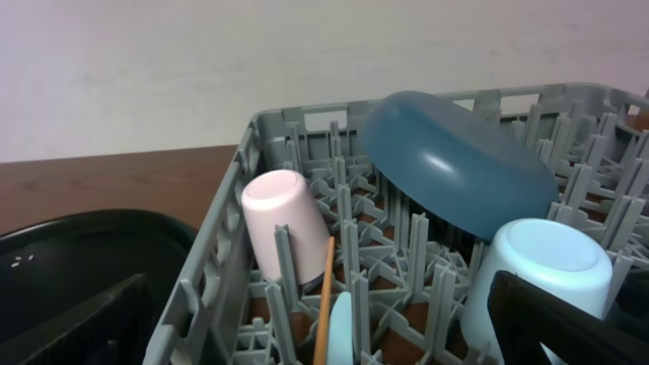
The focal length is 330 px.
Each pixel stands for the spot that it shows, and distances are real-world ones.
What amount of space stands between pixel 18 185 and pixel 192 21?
1.341 feet

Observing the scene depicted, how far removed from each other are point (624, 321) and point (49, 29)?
80.7 centimetres

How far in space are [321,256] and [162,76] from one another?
46.1cm

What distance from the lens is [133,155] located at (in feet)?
2.05

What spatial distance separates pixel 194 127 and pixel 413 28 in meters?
0.42

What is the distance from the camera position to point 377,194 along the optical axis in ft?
1.37

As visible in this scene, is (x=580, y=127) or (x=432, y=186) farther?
(x=580, y=127)

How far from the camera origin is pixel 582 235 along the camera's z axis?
19.2cm

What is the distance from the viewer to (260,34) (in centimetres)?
53.1

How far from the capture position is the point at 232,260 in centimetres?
27.5

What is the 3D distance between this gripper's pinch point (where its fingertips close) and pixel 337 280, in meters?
0.21

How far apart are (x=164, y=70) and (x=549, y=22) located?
636 mm

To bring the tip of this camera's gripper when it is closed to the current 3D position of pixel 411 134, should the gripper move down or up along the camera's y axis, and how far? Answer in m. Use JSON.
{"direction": "up", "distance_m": 0.072}

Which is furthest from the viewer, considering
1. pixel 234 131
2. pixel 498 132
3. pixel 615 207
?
pixel 234 131

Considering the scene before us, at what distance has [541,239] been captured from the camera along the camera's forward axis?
0.627 ft

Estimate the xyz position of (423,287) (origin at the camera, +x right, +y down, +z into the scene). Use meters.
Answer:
(0.086, 0.090, 0.276)

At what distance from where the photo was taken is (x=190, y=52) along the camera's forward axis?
545mm

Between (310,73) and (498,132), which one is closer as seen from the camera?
(498,132)

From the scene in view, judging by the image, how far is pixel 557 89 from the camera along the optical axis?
467mm

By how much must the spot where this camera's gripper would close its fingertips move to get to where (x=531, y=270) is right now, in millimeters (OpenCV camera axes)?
(113, 13, 80)

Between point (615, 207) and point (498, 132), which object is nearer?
point (498, 132)

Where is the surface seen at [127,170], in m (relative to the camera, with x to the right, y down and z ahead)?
(-0.339, -0.018, 0.571)

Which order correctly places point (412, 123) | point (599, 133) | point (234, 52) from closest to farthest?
1. point (412, 123)
2. point (599, 133)
3. point (234, 52)

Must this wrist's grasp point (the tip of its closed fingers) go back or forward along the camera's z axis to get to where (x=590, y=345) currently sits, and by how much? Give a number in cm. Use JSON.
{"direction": "back", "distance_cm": 3.7}

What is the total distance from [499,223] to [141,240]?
0.38 m

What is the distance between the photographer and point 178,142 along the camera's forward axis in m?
0.63

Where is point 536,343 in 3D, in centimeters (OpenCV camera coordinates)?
(4.3, 3.3, 6.6)
